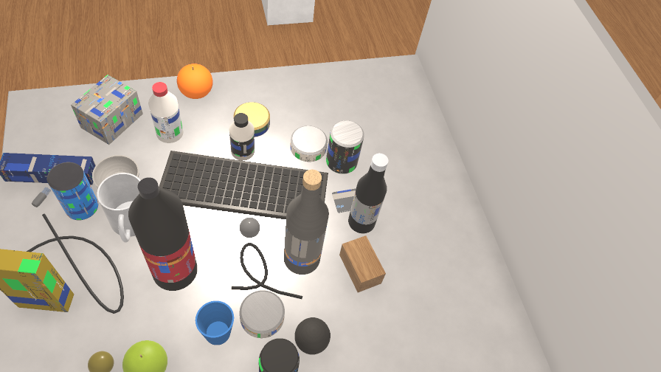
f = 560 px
> What's the difference between how far the can at 308,143 is and how far the surface at 161,274 is from the camera, in feet?
0.8
> Quick one: the box at 39,166 or the surface at 29,297, which is farther out from the camera?
box at 39,166
> Estimate the camera's range to the surface at 477,88. Measure in feet.
4.0
> So how far away from us is the surface at 88,28 in this picture, in feet?
8.2
